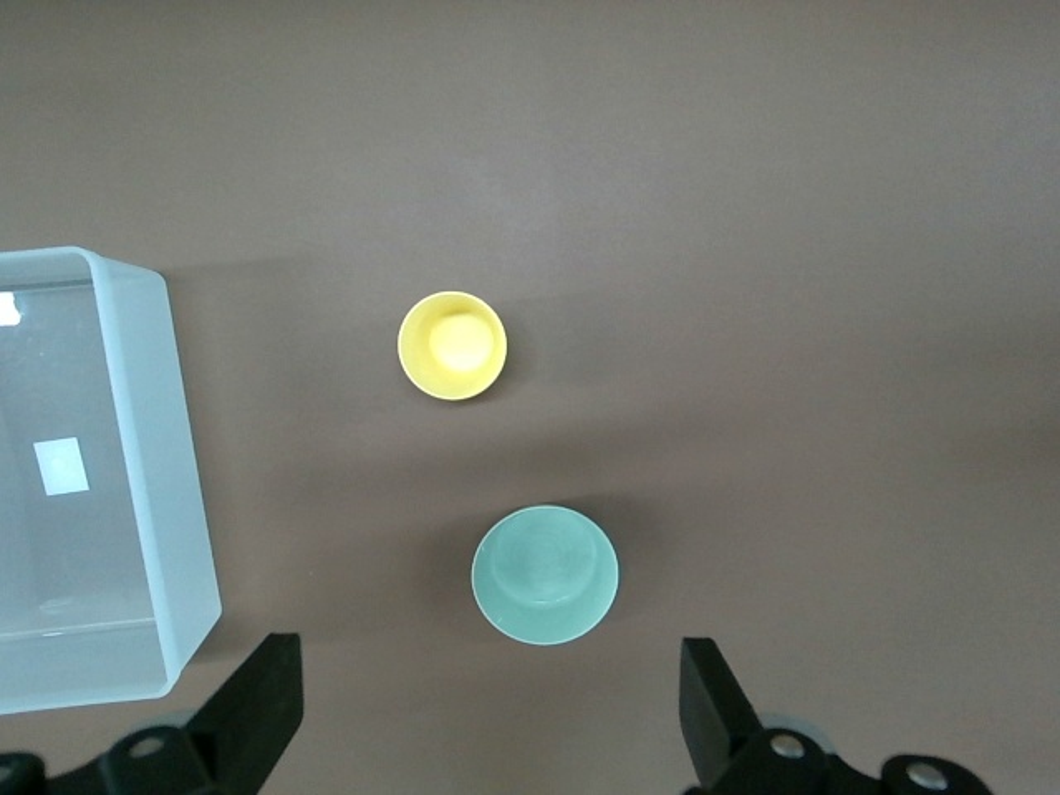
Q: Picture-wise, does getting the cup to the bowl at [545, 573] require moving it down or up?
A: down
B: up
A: A: down
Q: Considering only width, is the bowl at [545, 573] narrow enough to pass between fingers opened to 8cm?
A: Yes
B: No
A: B: No
